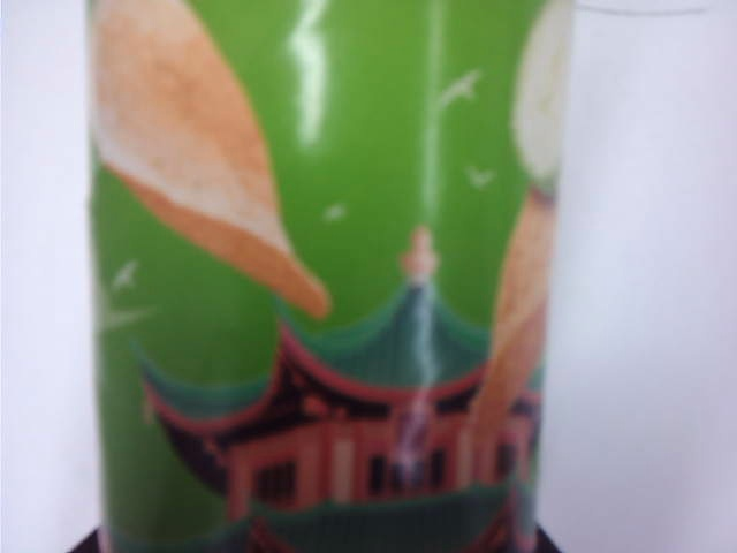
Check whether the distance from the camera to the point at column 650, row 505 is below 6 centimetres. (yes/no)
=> no
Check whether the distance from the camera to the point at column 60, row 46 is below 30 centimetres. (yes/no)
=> yes
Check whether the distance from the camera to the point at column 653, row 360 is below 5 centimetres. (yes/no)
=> no
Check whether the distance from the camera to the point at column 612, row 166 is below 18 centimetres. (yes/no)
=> yes
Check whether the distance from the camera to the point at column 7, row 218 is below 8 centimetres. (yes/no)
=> no
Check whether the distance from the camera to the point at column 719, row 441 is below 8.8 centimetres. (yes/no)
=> no
